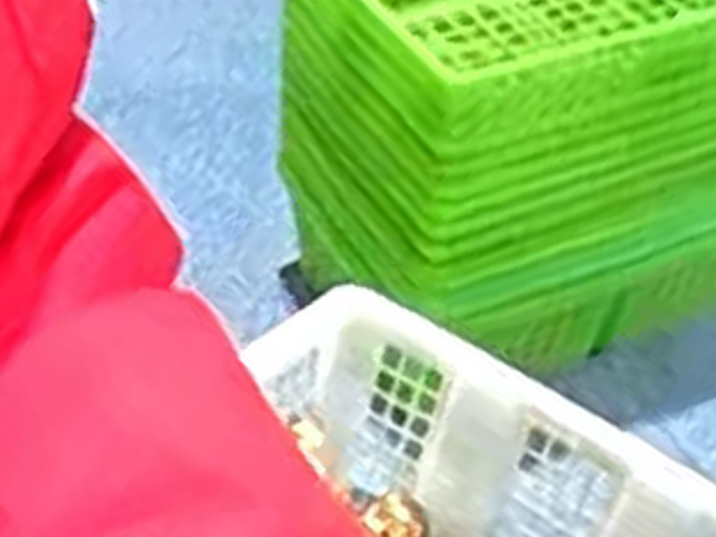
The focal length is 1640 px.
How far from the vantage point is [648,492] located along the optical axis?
0.94 metres

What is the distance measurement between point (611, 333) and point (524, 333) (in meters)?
0.08

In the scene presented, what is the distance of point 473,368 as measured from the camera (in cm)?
98.6

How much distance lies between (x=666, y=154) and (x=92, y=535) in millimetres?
789

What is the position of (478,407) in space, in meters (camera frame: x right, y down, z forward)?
(0.072, 0.083, 0.993)

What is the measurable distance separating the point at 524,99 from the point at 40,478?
26.41 inches

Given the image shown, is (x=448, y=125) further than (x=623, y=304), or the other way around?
(x=623, y=304)

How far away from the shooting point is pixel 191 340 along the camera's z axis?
403mm

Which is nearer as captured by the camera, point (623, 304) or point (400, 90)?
point (400, 90)

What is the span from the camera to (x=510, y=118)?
989 millimetres

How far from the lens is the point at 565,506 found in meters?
0.97

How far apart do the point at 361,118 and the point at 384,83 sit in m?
0.05

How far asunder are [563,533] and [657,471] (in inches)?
3.01

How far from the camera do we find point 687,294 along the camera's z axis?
1201 mm

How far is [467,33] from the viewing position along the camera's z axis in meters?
1.12

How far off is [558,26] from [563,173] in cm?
17.3

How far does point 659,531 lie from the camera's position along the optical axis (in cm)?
94.0

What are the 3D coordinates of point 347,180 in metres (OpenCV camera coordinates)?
(-0.007, -0.058, 1.080)

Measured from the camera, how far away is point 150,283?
0.41 m

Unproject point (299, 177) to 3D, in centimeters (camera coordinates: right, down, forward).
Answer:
(-4.1, -6.4, 114.4)
